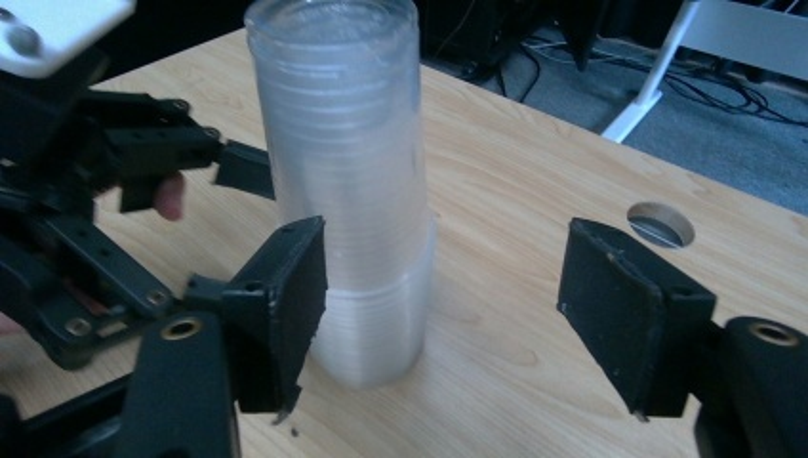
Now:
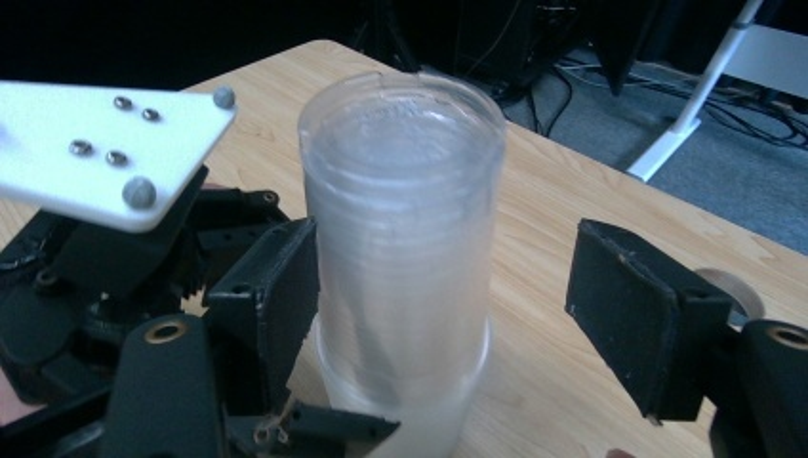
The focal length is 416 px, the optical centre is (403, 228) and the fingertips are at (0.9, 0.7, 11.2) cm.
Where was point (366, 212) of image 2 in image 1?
[306, 82]
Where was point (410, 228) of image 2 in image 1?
[343, 95]
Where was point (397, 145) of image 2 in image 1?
[328, 28]
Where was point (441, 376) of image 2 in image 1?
[387, 269]
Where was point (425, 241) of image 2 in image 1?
[357, 108]
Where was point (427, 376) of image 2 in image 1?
[375, 271]
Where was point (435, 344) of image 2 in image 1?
[381, 238]
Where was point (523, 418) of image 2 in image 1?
[480, 333]
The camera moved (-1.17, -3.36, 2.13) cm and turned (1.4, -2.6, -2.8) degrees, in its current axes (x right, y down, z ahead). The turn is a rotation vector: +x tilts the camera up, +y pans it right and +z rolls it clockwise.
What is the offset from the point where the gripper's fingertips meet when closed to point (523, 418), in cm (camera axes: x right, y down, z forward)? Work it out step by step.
In image 1: (480, 333)
Lens distortion: small
With the camera's turn undone = (480, 333) rotated by (-1.4, 2.6, 2.8) degrees = (495, 349)
Parallax in y = 349 - 418 = -69 px
Pixels from centre = 349 - 228 = 121 px
Depth = (focal length · move down - pixels from centre · move ahead) / parallax = (416 · (-3.36) - 121 · 2.13) / (-69) = (-1397.76 - 257.73) / (-69) = -1655.49 / (-69) = 24.0 cm
Right of the camera = (x - centre x) · depth / focal length = (523 - 403) · 24.0 / 416 = 6.9 cm
Down from the camera = (y - centre y) · depth / focal length = (418 - 228) · 24.0 / 416 = 11.0 cm
From the fingertips = (right, down, depth) - fingertips = (6.9, 11.0, 24.0) - (0.9, 0.7, 11.2) = (6.0, 10.3, 12.8) cm
Would closing now pinch that exact spot? no
